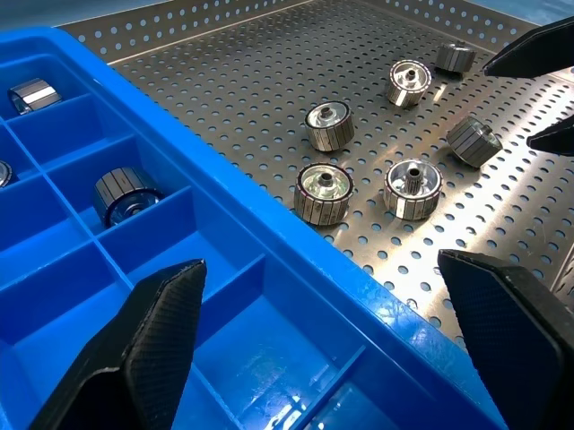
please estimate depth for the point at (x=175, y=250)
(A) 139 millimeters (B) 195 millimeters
B
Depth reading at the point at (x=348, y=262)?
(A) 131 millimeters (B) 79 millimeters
A
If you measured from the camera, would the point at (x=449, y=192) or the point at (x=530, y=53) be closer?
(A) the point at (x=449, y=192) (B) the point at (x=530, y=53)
B
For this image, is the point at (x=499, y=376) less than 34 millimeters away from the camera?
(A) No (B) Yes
A
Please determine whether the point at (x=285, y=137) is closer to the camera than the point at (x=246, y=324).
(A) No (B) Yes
A
